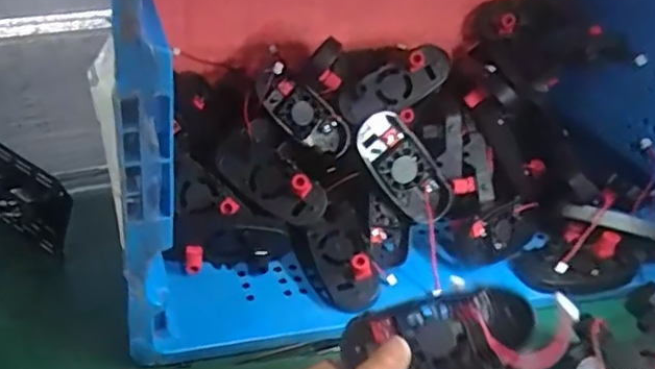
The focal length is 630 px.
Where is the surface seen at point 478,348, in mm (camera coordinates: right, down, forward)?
(90, 102, 407)

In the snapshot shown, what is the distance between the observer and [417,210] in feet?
2.026

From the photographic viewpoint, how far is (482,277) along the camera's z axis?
62.3 centimetres

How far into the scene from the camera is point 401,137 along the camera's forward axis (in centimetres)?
59.6

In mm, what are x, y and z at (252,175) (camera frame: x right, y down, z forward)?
(-73, -8, 600)

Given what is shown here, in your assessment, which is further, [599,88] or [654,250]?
[599,88]

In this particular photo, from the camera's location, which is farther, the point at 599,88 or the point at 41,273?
the point at 599,88

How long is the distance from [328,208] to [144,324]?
8.34 inches

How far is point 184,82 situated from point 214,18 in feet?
0.241

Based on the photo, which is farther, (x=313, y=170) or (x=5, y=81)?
(x=5, y=81)

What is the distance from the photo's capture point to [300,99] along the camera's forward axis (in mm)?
652

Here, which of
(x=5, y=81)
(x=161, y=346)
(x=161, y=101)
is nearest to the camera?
(x=161, y=101)

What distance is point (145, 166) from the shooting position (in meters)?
0.383

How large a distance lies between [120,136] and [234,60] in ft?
1.147

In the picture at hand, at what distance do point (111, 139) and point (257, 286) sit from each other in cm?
24.1

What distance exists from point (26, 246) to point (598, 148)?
2.037 ft

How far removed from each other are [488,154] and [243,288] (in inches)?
11.24

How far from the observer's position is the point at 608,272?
0.645 metres

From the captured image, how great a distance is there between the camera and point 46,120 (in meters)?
0.781

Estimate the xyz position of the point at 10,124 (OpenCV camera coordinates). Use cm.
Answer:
(-39.8, -7.7, 74.3)

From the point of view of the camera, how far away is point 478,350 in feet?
1.336

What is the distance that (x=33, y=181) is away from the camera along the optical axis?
56.1 centimetres

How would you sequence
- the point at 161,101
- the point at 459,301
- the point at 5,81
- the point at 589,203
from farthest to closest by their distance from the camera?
the point at 5,81 > the point at 589,203 > the point at 459,301 > the point at 161,101
